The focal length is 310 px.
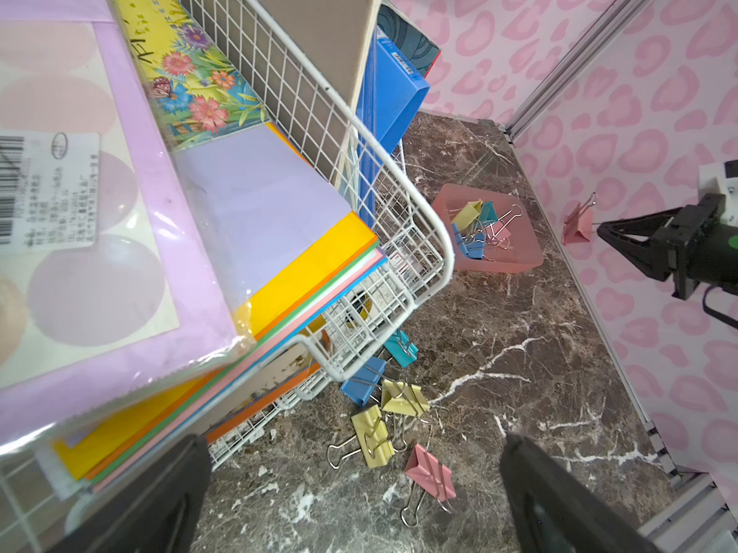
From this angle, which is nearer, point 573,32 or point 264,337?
point 264,337

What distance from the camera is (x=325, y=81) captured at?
14.4cm

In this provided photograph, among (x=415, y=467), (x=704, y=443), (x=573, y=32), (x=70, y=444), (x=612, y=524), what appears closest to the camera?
(x=612, y=524)

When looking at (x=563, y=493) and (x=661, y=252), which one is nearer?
(x=563, y=493)

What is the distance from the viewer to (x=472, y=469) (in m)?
0.372

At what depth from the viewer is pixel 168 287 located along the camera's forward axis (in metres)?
0.109

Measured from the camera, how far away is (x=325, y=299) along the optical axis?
14.9 centimetres

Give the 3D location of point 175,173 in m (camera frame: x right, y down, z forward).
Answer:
(-0.082, -0.041, 0.127)

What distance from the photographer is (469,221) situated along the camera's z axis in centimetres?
49.1

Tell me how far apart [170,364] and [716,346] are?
766 millimetres

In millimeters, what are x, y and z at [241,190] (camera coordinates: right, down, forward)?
(-66, -41, 155)

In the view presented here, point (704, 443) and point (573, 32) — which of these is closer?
point (704, 443)

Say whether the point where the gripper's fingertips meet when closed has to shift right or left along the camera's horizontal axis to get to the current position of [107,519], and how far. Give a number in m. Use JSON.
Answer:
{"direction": "left", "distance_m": 0.048}

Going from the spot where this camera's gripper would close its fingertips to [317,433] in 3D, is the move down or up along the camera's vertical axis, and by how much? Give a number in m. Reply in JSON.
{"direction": "down", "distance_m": 0.102}

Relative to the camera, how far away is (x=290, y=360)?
17.6cm

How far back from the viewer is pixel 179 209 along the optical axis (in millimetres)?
121

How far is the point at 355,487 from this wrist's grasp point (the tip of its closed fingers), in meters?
0.264

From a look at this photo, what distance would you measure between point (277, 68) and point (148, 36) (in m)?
0.081

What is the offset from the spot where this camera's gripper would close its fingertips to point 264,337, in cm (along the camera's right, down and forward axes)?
(-4.1, -2.6, 3.5)

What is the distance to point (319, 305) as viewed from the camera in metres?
0.147

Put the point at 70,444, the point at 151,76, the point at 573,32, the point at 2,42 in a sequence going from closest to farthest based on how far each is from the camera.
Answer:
1. the point at 70,444
2. the point at 2,42
3. the point at 151,76
4. the point at 573,32

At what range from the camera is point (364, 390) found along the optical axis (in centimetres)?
33.9

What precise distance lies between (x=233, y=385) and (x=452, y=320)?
0.373 metres

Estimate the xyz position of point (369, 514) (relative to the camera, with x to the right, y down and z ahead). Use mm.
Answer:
(0, 222, 308)

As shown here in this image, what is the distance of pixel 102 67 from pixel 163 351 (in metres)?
0.126

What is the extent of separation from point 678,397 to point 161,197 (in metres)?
0.806

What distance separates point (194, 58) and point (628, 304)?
0.775 metres
